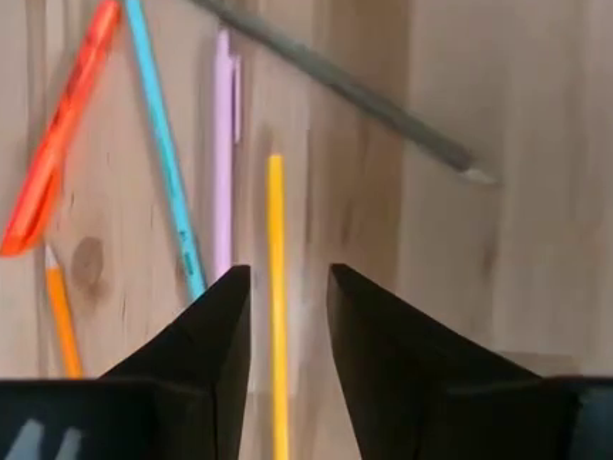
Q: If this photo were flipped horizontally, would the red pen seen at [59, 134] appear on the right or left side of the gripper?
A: right
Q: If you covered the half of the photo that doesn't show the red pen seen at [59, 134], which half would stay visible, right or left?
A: left
